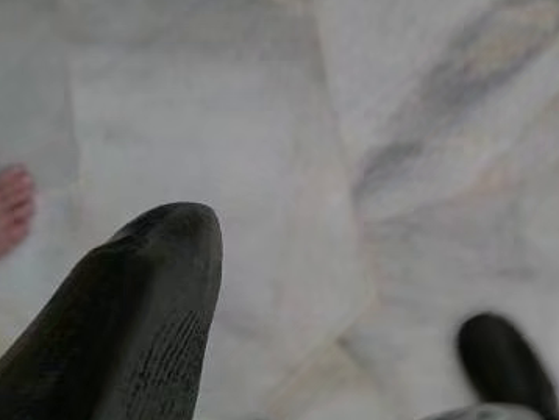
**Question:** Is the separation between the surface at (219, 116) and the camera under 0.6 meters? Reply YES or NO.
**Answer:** NO

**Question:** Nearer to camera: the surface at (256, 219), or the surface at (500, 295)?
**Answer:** the surface at (500, 295)

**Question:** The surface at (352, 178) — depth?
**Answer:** approx. 0.666 meters

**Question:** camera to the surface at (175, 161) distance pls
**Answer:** approx. 0.748 meters

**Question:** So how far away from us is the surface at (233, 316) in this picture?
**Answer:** approx. 0.706 meters

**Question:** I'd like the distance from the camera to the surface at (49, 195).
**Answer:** approx. 0.821 meters

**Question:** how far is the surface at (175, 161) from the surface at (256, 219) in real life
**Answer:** approx. 0.123 meters

